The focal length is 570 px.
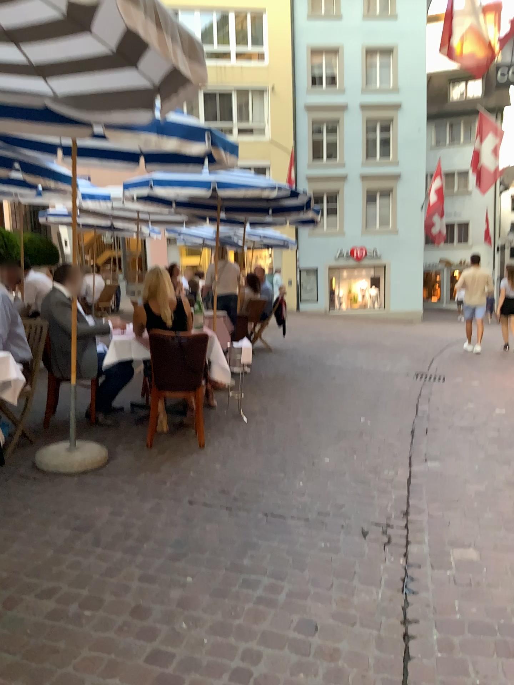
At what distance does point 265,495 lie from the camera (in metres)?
3.21

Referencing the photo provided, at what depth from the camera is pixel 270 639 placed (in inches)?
79.4

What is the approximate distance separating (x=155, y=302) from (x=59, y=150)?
1305mm

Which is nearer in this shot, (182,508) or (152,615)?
(152,615)

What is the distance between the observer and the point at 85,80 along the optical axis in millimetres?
2461

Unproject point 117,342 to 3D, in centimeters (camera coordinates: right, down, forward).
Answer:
(-107, 6, 444)

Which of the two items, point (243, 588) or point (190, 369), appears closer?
point (243, 588)

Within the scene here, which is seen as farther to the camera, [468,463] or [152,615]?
[468,463]

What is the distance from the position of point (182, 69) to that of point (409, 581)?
7.13 feet

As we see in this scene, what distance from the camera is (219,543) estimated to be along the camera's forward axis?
8.75 feet

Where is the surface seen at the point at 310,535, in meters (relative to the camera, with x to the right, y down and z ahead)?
(0.26, 0.97, 2.76)

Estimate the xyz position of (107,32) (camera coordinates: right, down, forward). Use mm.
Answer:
(-560, -1140, 2152)

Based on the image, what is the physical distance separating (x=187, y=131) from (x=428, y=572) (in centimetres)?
236

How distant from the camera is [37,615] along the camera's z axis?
2107 mm

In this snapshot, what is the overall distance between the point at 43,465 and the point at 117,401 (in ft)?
3.93

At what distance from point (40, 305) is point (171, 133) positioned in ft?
6.22

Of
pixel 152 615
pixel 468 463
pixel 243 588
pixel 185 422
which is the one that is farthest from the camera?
pixel 185 422

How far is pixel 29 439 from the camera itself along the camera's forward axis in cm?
403

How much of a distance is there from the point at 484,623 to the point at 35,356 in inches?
131

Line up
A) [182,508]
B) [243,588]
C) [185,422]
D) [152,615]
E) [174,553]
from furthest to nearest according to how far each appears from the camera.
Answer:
[185,422] > [182,508] > [174,553] > [243,588] > [152,615]

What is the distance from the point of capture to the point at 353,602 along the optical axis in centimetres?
225

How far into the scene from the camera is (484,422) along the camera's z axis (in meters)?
4.44

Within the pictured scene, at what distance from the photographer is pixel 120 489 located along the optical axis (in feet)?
10.6
